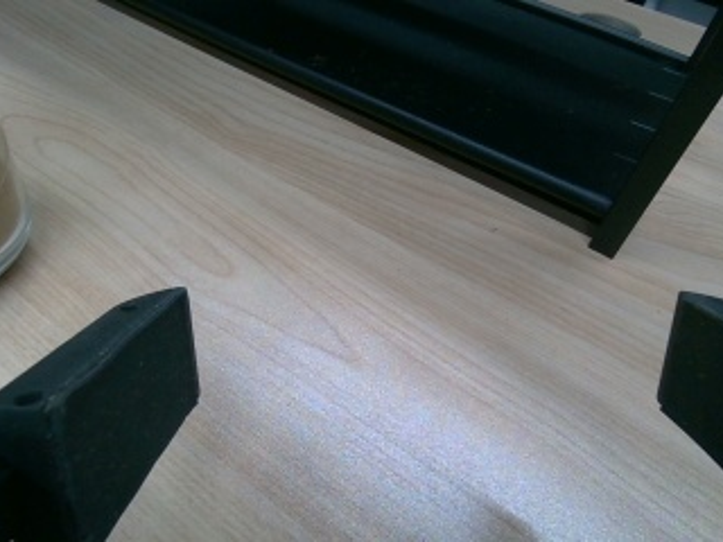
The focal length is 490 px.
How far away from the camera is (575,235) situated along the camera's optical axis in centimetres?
25.0

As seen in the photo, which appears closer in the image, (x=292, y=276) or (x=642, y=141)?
(x=292, y=276)

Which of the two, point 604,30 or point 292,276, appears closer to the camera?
point 292,276

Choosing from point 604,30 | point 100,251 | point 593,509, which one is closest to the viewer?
point 593,509

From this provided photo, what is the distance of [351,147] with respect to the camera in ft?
0.933

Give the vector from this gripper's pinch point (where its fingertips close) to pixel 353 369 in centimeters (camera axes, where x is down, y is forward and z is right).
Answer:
(3.0, 7.2, -1.7)

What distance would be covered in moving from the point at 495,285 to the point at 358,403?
0.286 ft

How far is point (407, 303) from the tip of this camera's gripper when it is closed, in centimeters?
9.7

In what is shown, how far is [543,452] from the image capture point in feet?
0.549

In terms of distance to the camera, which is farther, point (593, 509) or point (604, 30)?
point (604, 30)

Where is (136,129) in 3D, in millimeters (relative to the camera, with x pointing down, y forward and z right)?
(-78, 275, -123)

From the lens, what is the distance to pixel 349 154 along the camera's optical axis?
11.00 inches

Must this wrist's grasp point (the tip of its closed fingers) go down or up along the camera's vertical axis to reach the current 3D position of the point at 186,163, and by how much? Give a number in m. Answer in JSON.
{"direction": "up", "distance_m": 0.062}

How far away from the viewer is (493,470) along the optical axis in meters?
0.162

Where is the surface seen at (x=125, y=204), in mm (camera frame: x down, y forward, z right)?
(-31, 233, -110)

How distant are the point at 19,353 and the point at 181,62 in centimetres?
23.2

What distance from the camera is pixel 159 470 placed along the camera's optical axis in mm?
152

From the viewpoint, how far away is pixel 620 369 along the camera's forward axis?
19.5 cm

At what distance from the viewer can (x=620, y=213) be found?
0.742 ft

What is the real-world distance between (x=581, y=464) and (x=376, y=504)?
7.3 centimetres

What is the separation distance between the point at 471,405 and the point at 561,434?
0.034 meters

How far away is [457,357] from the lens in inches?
7.55

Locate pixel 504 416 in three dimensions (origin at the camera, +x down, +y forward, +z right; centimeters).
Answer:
(5.3, 17.5, 5.2)

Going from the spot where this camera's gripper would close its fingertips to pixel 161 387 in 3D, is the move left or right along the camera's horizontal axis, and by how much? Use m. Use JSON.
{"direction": "left", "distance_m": 0.047}

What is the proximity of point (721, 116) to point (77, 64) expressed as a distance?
457 mm

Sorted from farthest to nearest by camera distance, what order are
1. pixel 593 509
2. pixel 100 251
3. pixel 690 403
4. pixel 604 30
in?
pixel 604 30
pixel 100 251
pixel 593 509
pixel 690 403

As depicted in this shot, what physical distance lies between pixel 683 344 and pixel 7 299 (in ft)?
0.720
